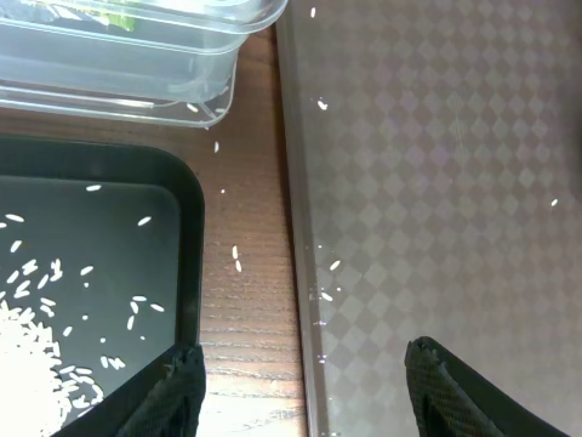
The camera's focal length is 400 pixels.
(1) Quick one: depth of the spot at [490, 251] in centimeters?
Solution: 25.9 cm
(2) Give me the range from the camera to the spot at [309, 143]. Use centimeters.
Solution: 23.3 cm
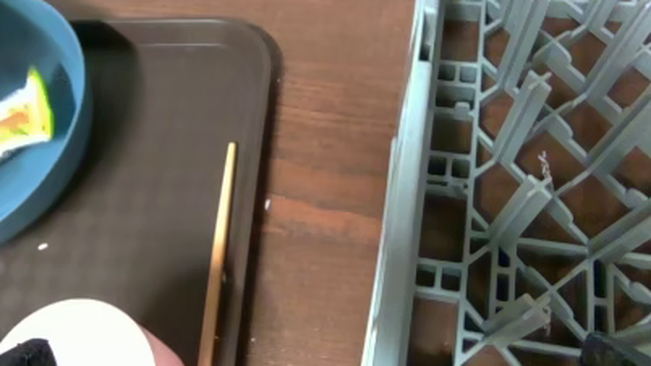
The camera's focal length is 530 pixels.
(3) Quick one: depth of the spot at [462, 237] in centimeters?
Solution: 30.0 cm
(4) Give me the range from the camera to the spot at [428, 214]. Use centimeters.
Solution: 30.8 cm
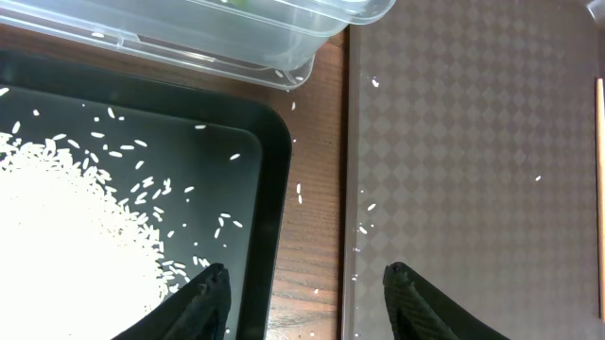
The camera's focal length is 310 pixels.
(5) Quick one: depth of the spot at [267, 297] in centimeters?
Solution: 17.4 cm
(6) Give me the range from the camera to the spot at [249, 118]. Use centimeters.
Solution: 19.3 cm
